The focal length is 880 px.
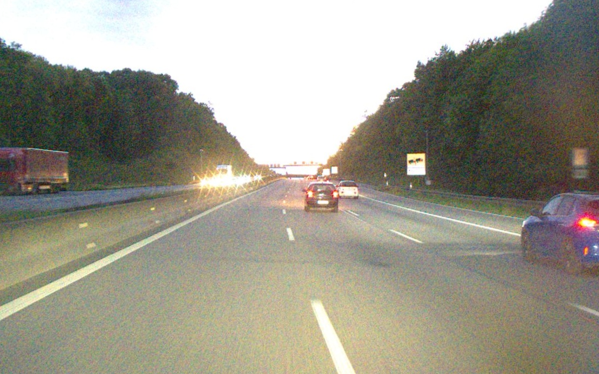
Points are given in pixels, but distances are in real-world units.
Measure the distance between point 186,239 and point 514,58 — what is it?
61.3 metres

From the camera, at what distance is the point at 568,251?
632 inches

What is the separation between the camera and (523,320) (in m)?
10.1

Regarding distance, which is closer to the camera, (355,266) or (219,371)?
(219,371)

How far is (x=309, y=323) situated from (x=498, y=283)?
5548mm

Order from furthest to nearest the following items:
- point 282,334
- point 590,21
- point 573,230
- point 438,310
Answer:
point 590,21
point 573,230
point 438,310
point 282,334

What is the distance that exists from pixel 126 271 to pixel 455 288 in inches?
215

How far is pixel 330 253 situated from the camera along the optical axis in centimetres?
1908

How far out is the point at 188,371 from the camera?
278 inches

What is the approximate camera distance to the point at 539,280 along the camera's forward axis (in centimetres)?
1436

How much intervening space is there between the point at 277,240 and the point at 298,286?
10.0 meters

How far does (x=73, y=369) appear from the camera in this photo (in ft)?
23.3

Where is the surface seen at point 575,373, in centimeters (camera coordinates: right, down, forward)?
(227, 146, 721)

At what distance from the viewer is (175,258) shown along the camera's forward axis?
1722 cm

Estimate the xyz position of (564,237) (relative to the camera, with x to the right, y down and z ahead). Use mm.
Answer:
(4916, 884, 16289)

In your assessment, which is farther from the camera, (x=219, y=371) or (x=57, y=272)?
(x=57, y=272)

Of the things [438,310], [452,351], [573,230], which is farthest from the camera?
[573,230]

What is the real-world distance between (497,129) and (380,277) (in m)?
62.5

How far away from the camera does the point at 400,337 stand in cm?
883

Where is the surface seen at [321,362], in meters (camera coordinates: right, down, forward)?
(0.19, 1.43, 7.53)

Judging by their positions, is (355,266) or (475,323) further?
(355,266)

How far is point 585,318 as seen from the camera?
10.3m

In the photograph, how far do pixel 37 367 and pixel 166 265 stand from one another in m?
8.88
